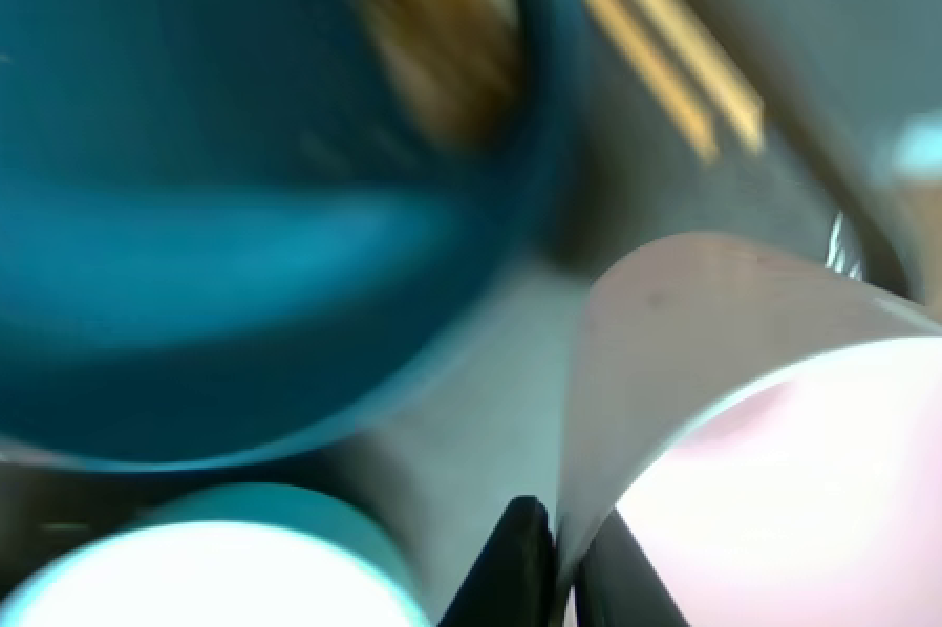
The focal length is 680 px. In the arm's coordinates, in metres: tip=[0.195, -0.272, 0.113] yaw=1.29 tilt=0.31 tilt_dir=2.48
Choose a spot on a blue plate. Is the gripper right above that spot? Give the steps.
Blue plate: pixel (189, 240)
Spot straight below the gripper: (512, 330)
Error right in the image ≈ -0.095 m
Error up in the image ≈ 0.029 m
Image right, in the arm's axes = (cos(yaw), sin(yaw)) = (cos(1.29), sin(1.29)) = (0.277, 0.961)
Image up, in the arm's axes = (-sin(yaw), cos(yaw)) = (-0.961, 0.277)
Move = error right × image right + error up × image up = -0.095 × (0.277, 0.961) + 0.029 × (-0.961, 0.277) = (-0.054, -0.083) m
New position = tip + move = (0.195, -0.272) + (-0.054, -0.083) = (0.141, -0.355) m
Distance to move = √((-0.054)² + (-0.083)²) = 0.099 m
Lined up (within 0.02 m)? 0.099 ≥ 0.02, so no
